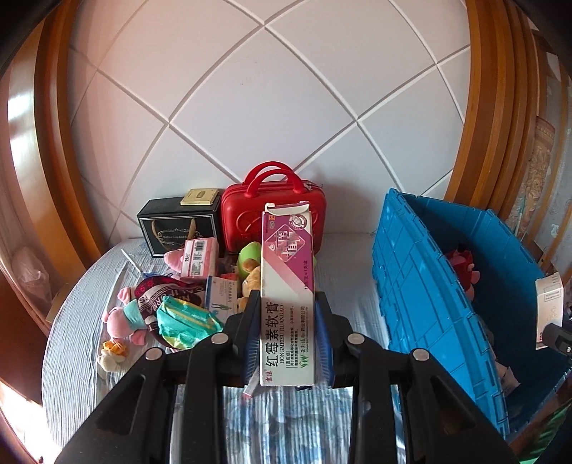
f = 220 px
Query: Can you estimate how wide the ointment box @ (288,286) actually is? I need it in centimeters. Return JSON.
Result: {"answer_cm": 2.8}
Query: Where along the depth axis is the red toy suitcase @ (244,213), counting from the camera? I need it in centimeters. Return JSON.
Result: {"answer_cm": 55.6}
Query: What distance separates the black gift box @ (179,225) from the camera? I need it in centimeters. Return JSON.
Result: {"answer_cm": 61.4}
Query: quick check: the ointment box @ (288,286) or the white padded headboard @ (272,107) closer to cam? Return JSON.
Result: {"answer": "ointment box"}
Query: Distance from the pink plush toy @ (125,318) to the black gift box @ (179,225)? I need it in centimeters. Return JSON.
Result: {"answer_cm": 31.9}
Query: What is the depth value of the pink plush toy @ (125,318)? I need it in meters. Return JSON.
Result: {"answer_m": 0.409}
